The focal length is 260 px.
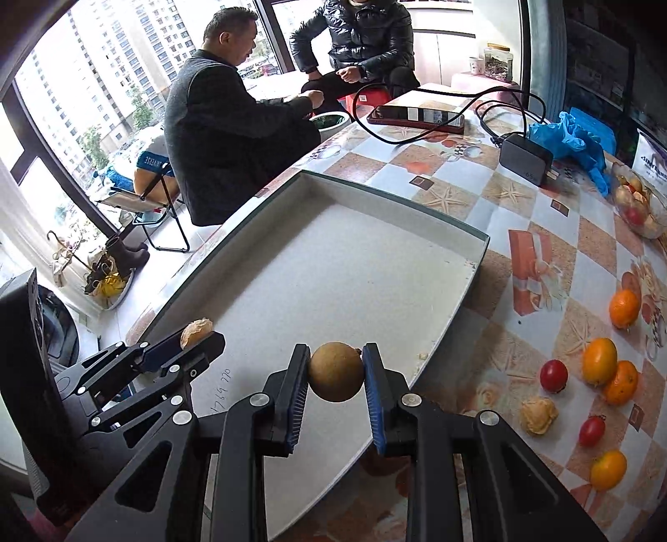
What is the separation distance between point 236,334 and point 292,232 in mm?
118

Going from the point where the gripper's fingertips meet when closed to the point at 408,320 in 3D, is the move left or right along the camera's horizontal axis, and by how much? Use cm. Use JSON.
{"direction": "right", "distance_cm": 5.3}

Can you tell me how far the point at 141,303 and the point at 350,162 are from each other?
54.54 inches

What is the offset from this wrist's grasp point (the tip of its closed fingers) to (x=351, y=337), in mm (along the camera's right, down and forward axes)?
(10, 3, 62)

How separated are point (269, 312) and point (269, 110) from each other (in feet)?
2.377

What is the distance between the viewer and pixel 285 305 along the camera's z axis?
0.217 metres

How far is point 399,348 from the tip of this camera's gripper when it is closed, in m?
0.067

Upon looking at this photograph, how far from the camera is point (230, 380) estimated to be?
0.188 meters

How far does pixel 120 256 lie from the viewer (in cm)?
116.4

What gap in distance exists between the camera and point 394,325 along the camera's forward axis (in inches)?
7.41

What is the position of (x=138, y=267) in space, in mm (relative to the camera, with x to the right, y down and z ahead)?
(-1247, -113, 1267)

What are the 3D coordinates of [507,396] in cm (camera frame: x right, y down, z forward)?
(12.0, 7.8, 14.0)

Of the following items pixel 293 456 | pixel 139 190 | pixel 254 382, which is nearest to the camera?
pixel 293 456

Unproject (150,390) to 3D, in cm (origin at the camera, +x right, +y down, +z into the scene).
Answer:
(-9.9, 5.7, 10.3)

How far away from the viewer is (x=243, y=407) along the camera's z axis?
7.1 centimetres

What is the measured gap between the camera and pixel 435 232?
21.1 cm

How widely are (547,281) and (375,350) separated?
18.4 cm

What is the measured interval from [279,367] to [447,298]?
14.1cm

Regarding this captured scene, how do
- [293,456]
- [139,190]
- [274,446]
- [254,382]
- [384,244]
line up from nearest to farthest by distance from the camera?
[274,446] < [293,456] < [254,382] < [384,244] < [139,190]

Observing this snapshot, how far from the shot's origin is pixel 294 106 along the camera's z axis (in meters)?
0.704

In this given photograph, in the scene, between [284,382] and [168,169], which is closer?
[284,382]

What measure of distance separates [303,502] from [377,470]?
57mm

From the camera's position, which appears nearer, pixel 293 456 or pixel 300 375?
pixel 300 375

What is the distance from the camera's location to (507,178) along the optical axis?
0.801 ft

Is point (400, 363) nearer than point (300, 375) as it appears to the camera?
No

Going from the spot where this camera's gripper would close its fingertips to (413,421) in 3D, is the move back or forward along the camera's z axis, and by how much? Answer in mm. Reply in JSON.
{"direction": "back", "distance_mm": 61}

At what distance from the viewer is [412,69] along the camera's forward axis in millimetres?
879
